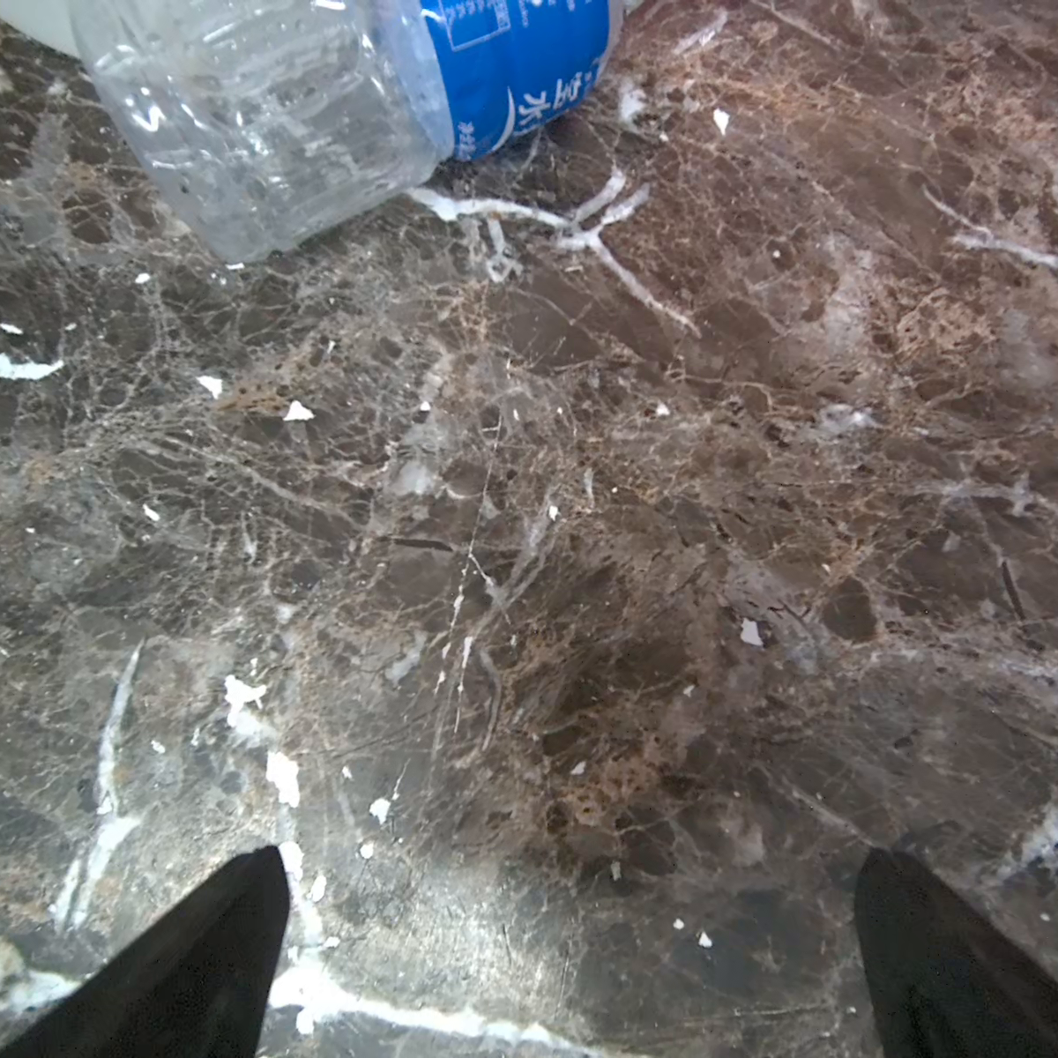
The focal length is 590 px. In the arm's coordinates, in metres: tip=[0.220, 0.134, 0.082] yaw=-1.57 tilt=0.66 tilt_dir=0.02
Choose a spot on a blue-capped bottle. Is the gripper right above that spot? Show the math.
Blue-capped bottle: at (288, 112)
Where the gripper would land: (564, 792)
Error right in the picture ≈ -0.064 m
Error up in the picture ≈ 0.152 m
Picture right, in the arm's axes = (cos(yaw), sin(yaw)) = (cos(-1.57), sin(-1.57)) = (0.001, -1.000)
Picture up, in the arm's axes = (-sin(yaw), cos(yaw)) = (1.000, 0.001)
Move = error right * picture right + error up * picture up = -0.064 * (0.001, -1.000) + 0.152 * (1.000, 0.001) = (0.152, 0.064) m
New position = tip + move = (0.220, 0.134) + (0.152, 0.064) = (0.372, 0.198) m
Length of the move = sqrt(0.152^2 + 0.064^2) = 0.165 m
Lined up (within 0.02 m)? 0.165 >= 0.02, so no
